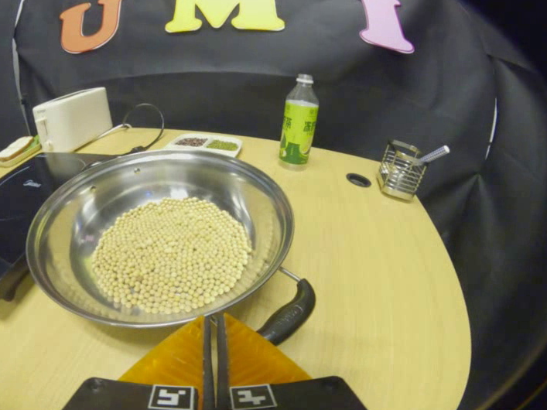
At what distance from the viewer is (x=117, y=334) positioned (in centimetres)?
16.8

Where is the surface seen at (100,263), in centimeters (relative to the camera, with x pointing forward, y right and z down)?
(22.3, -19.2, 7.5)

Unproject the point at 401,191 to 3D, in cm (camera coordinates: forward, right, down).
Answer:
(47.0, 27.0, -3.5)

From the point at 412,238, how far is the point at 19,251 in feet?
1.834

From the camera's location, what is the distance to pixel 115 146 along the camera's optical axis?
0.516 metres

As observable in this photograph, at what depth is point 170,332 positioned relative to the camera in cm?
18.7

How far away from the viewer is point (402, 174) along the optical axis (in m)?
0.454

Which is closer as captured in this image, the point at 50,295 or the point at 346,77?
the point at 50,295

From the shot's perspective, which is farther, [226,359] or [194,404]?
[226,359]

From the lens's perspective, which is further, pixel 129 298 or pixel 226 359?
pixel 129 298

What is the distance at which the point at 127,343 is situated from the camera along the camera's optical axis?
6.44 inches

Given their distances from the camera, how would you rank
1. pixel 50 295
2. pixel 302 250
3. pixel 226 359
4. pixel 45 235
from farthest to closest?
pixel 302 250 → pixel 45 235 → pixel 50 295 → pixel 226 359

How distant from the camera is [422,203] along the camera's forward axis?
2.760 feet

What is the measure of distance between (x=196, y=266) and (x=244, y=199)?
4.66 inches

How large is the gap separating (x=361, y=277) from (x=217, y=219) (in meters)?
0.206

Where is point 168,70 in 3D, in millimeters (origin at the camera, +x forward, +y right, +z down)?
(622, -293, -493)

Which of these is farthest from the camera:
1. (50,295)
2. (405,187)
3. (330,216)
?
(405,187)

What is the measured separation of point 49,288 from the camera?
0.133m

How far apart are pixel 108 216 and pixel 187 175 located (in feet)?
0.430

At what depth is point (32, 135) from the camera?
620mm

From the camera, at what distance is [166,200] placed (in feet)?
1.072

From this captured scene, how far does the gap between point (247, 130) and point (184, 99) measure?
232 mm

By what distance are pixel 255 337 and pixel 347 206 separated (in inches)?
13.76
